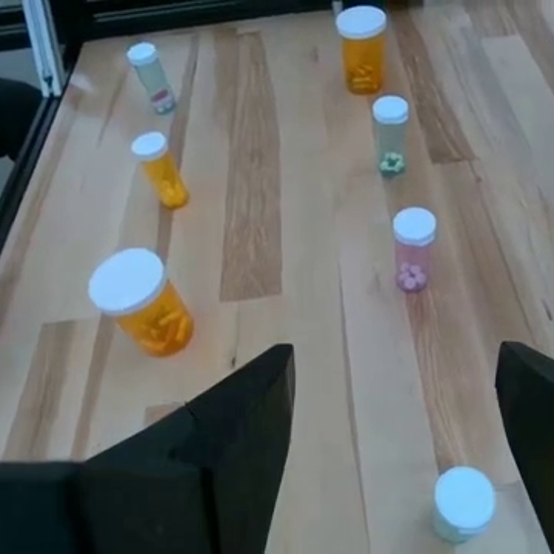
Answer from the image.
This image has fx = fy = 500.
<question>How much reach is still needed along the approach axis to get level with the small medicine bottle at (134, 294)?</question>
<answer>approximately 174mm</answer>
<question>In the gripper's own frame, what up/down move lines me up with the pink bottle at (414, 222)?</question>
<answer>21mm down</answer>
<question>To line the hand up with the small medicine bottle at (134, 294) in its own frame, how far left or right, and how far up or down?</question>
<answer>138mm to the left / 55mm down</answer>
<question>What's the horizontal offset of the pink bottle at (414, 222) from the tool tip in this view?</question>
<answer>28mm to the right</answer>
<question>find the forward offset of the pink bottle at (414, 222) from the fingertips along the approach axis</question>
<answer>approximately 210mm</answer>
